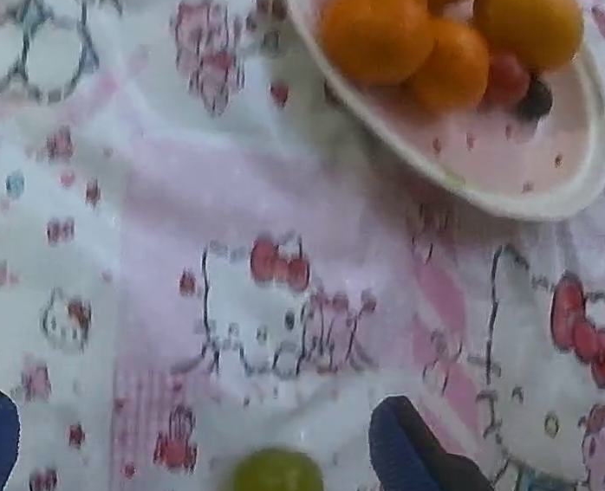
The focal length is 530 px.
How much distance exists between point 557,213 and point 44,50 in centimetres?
22.1

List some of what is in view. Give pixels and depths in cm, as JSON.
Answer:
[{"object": "plate", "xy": [570, 190], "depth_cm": 23.7}, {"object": "green grape", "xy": [276, 490], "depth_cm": 15.5}]

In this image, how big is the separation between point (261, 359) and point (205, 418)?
2.9 cm

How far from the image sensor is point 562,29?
0.24 m

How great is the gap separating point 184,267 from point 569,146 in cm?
21.4

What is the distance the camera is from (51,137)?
0.17m

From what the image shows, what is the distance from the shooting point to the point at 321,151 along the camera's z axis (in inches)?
8.42

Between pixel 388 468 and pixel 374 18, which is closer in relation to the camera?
pixel 388 468

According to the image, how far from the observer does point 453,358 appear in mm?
216

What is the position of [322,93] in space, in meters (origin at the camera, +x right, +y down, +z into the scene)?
(0.010, -0.063, 0.219)

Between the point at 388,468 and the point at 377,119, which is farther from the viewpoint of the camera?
the point at 377,119

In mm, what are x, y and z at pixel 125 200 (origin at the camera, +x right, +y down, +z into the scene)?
(-61, -16, 178)

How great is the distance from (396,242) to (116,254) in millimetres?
114

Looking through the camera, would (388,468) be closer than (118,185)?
Yes

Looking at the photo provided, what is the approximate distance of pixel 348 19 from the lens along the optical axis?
193 millimetres

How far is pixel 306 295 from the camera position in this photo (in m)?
0.20

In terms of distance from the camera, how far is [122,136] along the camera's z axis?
181 mm

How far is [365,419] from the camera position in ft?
0.64
